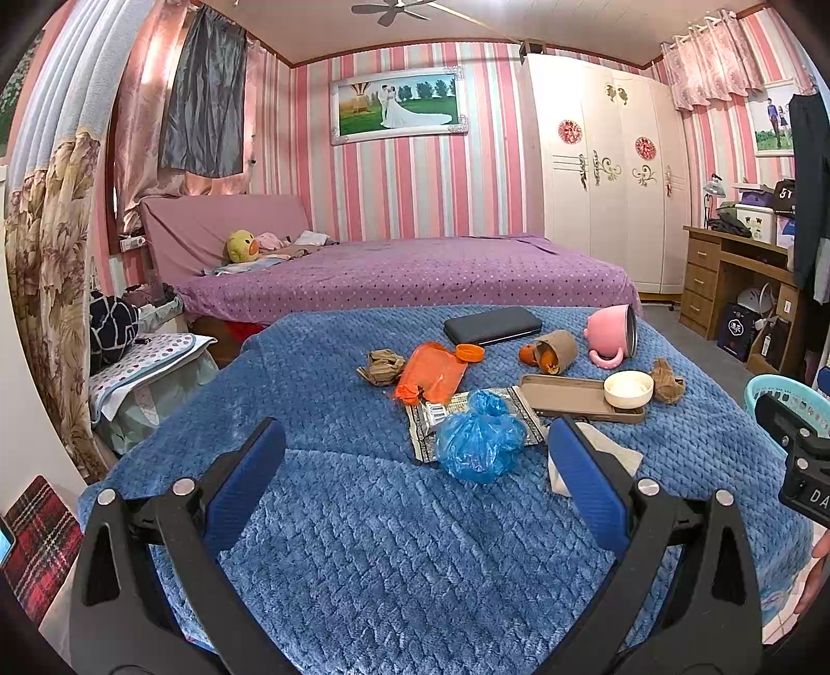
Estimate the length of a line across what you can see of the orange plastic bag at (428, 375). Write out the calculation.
Physical size ≈ 6.3 cm
Opposite edges: (406, 365), (456, 389)
Size in pixels = √((456 - 406)² + (389 - 365)²) = 55 px
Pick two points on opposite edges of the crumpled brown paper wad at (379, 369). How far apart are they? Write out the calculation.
Physical size ≈ 4.7 cm
Opposite edges: (372, 384), (390, 350)
Size in pixels = √((390 - 372)² + (384 - 350)²) = 38 px
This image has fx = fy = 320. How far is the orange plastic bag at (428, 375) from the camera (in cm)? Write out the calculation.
Distance from the camera = focal length × physical size / size in pixels = 320 × 6.3 / 55 = 36.7 cm
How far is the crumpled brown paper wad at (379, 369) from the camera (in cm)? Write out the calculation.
Distance from the camera = focal length × physical size / size in pixels = 320 × 4.7 / 38 = 39.6 cm
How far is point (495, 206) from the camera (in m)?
2.81
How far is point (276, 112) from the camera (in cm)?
237.2
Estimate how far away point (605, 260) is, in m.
2.27
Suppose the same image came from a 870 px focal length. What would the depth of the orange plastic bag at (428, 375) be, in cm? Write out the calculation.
Distance from the camera = focal length × physical size / size in pixels = 870 × 6.3 / 55 = 99.7 cm
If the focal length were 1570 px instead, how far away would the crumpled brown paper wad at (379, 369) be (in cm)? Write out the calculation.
Distance from the camera = focal length × physical size / size in pixels = 1570 × 4.7 / 38 = 194.2 cm
